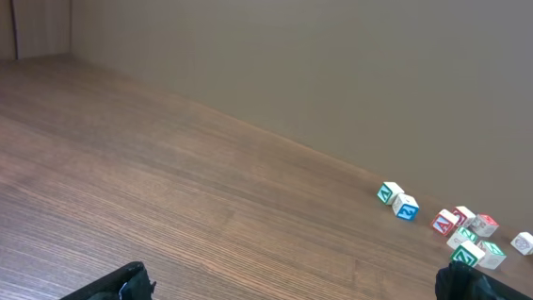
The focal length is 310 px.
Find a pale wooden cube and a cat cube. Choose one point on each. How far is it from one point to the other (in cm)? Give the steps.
Pale wooden cube: at (495, 257), depth ~ 46.7 cm
Cat cube: at (524, 242), depth ~ 55.9 cm
Gap across the image ~ 11.4 cm
Depth gap = 55.9 - 46.7 = 9.2 cm
Distance = sqrt(gap across the image**2 + depth gap**2) = sqrt(11.4**2 + 9.2**2) = 14.6 cm
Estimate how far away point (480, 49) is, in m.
0.515
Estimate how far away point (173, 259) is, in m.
0.293
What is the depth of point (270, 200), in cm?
42.9
